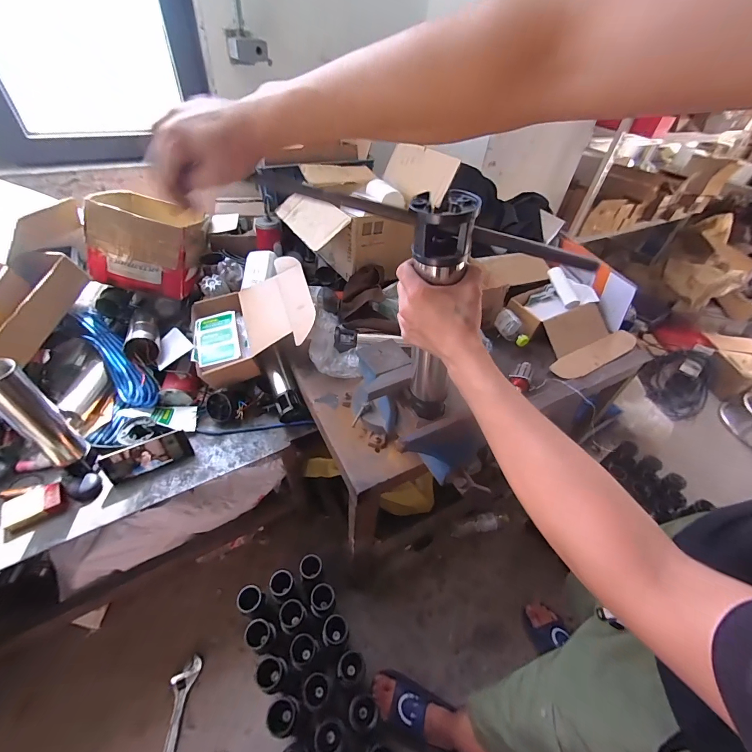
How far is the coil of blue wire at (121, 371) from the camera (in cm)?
82.5
